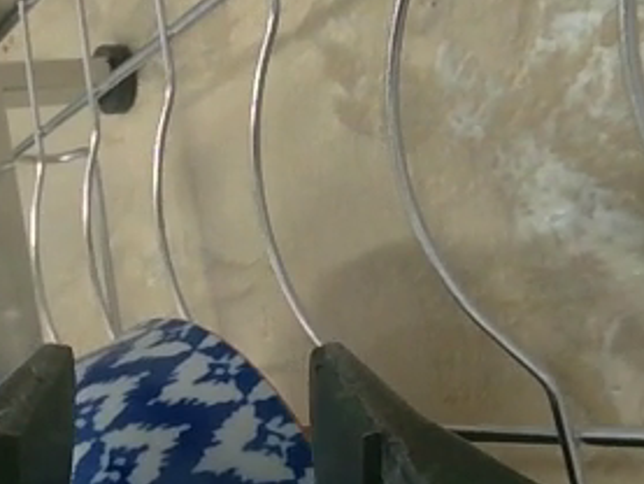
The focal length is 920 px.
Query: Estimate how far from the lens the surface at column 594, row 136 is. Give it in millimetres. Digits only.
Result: 169
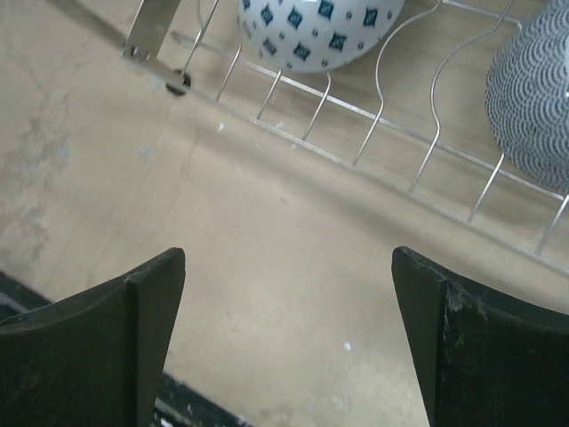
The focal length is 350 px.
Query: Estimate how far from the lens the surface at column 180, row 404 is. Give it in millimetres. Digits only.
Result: 318
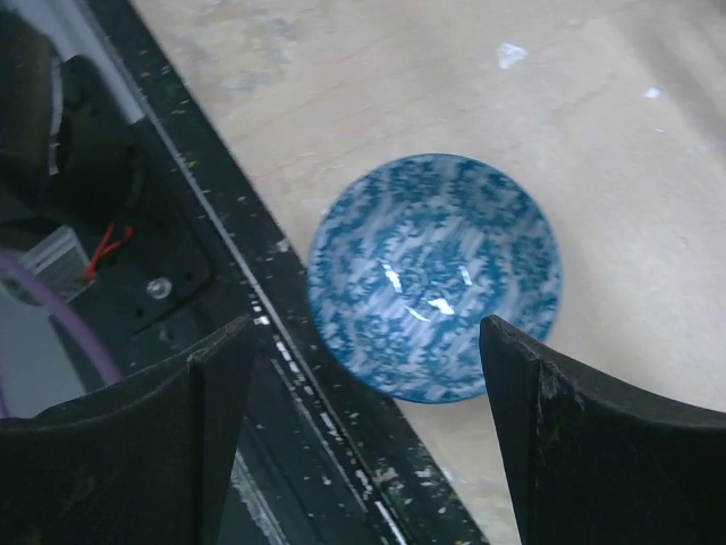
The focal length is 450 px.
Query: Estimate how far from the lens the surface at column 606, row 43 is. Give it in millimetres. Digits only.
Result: 265
